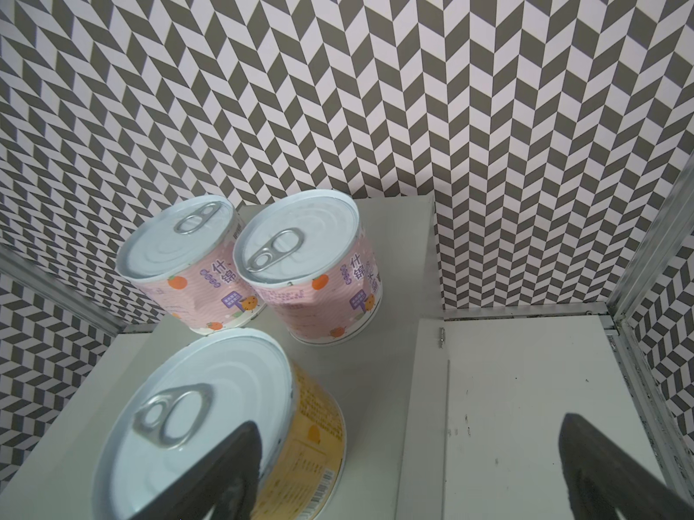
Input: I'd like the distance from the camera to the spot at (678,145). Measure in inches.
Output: 11.1 in.
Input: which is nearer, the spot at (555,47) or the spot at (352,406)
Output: The spot at (352,406).
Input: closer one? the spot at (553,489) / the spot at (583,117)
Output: The spot at (583,117).
